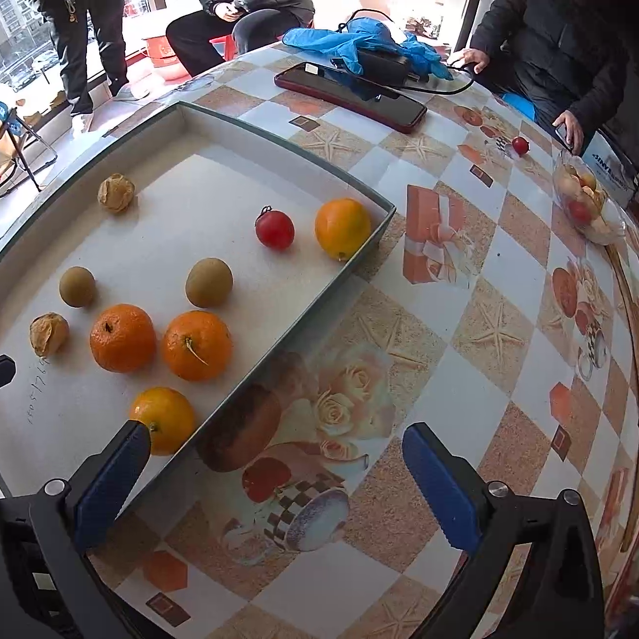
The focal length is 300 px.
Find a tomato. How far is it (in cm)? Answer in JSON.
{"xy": [275, 231], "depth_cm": 16.8}
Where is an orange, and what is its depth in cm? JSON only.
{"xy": [122, 340], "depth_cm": 13.9}
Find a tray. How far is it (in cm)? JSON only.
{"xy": [204, 171], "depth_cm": 20.6}
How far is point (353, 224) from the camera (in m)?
0.157
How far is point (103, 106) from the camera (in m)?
1.108
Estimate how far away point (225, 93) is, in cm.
24.4
